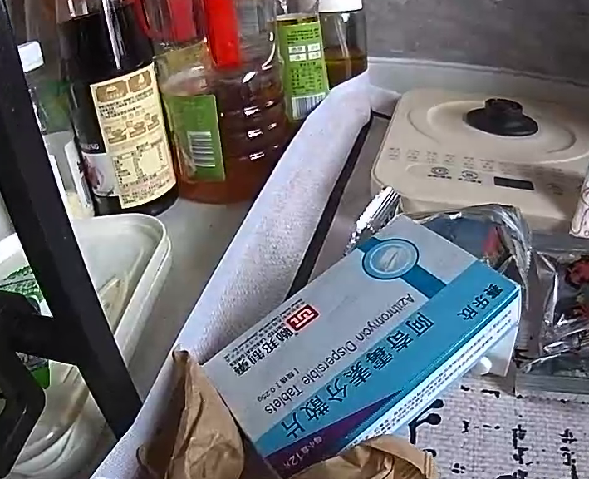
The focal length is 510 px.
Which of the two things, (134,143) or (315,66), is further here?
(315,66)

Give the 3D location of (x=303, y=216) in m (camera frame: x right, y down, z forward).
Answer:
(0.005, -0.014, 0.305)

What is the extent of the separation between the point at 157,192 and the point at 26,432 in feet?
0.681

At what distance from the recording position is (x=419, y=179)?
0.945ft

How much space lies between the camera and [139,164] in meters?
0.315

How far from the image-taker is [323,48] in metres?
0.392

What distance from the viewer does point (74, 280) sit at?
0.119 metres

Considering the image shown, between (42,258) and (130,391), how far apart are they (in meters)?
0.055

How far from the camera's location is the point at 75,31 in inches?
10.67

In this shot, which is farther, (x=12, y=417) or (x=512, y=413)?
(x=512, y=413)

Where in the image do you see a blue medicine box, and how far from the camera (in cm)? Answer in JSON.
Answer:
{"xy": [369, 348], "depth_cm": 16.7}

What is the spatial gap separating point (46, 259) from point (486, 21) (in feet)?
1.422

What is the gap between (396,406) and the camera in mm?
152

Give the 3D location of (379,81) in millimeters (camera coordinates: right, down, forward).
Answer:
(78, -152, 466)

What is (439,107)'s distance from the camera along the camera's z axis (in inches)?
15.77

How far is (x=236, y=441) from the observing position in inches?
6.10

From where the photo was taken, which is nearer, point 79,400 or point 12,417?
point 12,417

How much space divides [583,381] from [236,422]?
13.6 cm
